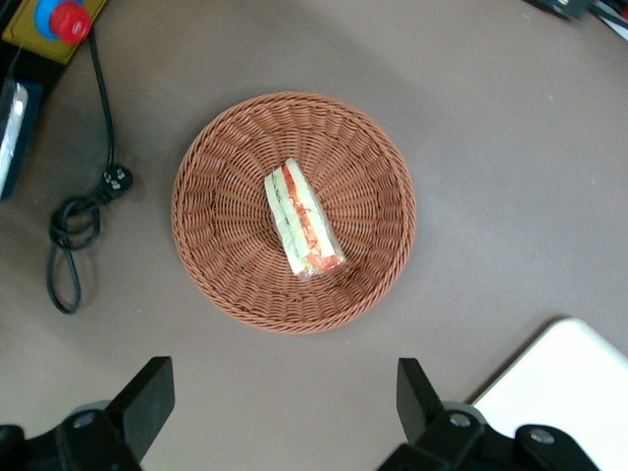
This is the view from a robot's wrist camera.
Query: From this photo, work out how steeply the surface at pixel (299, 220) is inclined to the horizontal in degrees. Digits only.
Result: 47
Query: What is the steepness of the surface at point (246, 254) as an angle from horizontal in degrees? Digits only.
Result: 3
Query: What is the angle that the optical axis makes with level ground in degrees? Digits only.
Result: 79
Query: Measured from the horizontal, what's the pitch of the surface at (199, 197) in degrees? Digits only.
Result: 59
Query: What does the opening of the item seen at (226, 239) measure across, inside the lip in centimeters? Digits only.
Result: 27.3
